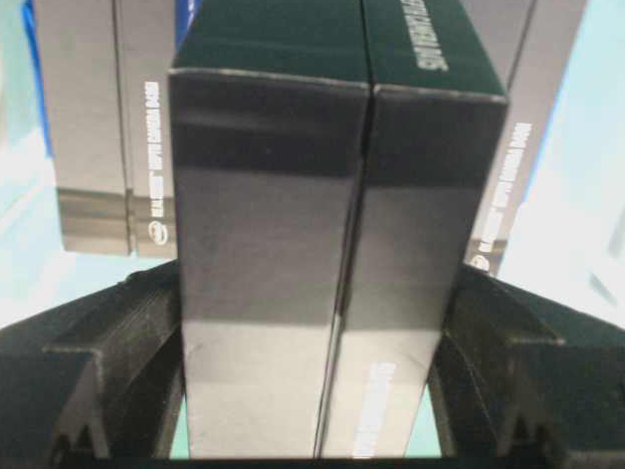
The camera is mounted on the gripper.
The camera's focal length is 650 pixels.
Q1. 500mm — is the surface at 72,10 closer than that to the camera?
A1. Yes

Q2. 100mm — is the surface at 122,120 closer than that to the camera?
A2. No

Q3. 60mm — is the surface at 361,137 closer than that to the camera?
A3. No

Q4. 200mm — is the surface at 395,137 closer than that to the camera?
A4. Yes

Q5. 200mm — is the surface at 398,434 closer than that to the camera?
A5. Yes

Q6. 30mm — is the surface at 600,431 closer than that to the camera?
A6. No

